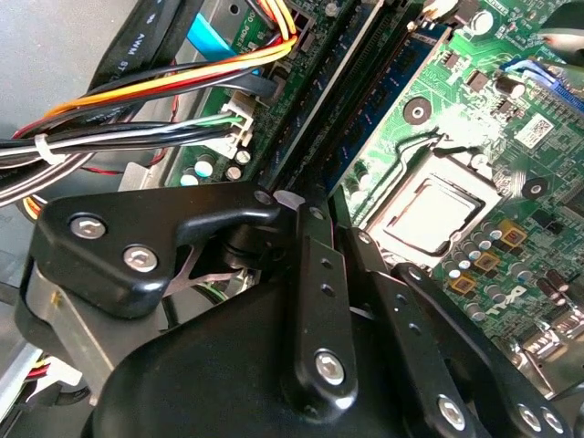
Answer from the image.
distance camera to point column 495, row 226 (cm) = 18.2
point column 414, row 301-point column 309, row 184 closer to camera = point column 414, row 301
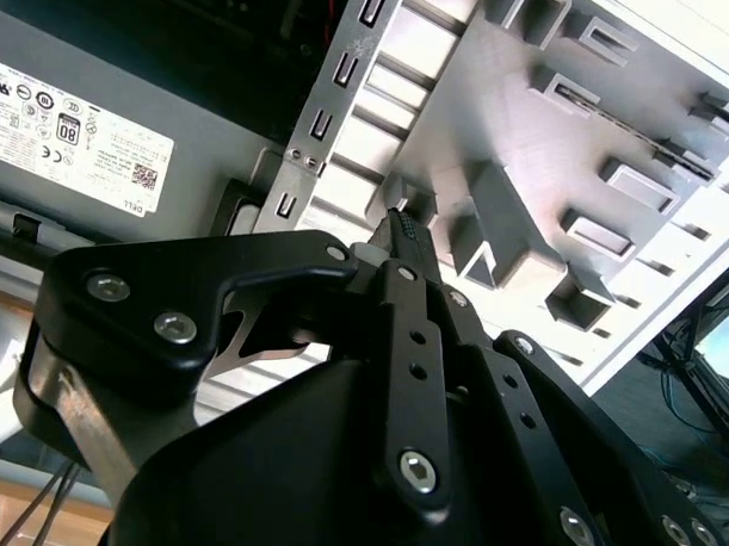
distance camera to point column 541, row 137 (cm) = 34.2
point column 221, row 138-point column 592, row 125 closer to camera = point column 221, row 138
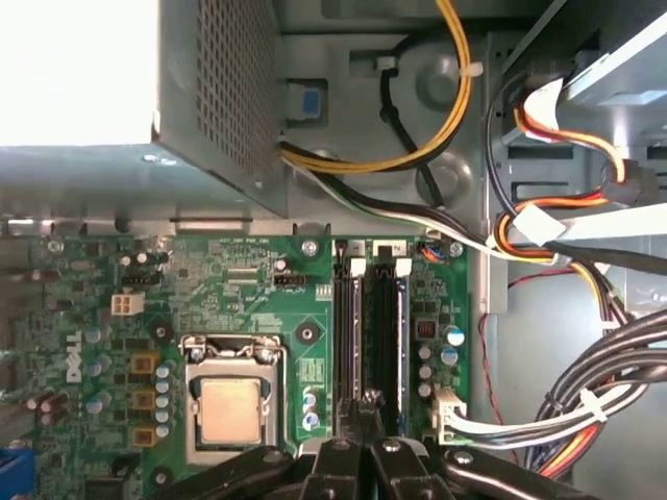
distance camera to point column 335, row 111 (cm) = 21.9
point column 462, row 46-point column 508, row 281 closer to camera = point column 462, row 46
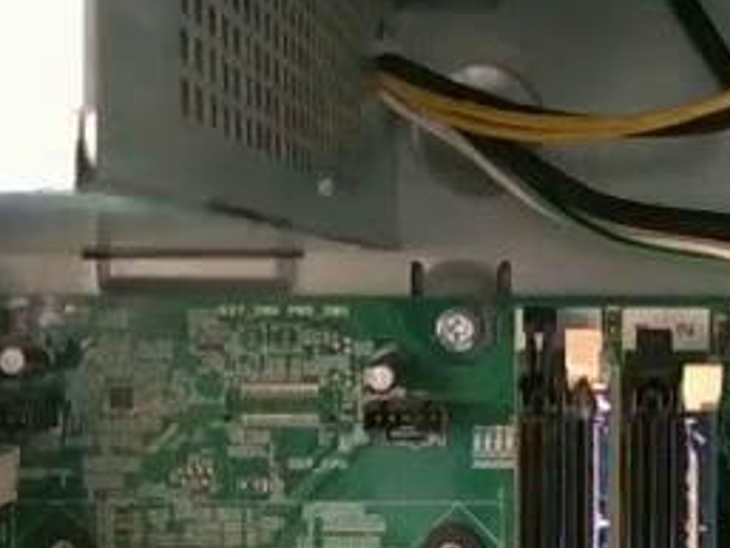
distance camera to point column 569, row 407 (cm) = 20.0
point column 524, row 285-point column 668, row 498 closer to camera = point column 668, row 498
